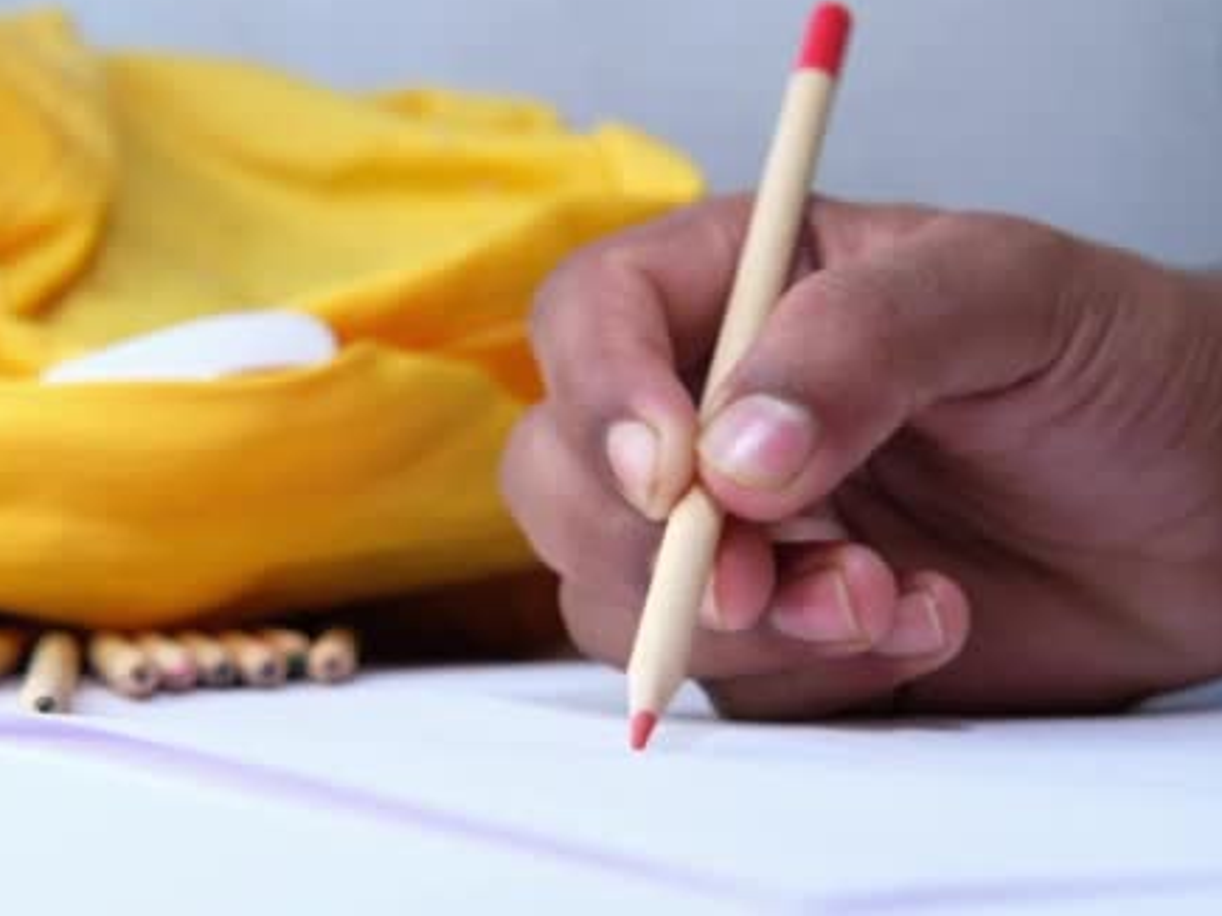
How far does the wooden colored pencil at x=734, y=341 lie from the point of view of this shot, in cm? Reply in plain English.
From where the picture was taken, the wooden colored pencil at x=734, y=341 is about 37.6 centimeters away.

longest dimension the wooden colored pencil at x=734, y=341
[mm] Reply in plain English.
The real-world length of the wooden colored pencil at x=734, y=341 comes to approximately 99 millimeters.

